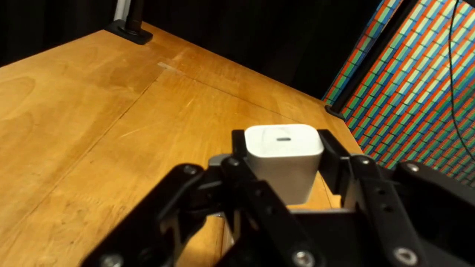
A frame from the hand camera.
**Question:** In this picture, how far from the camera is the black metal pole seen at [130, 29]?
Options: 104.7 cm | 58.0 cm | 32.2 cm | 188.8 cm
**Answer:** 58.0 cm

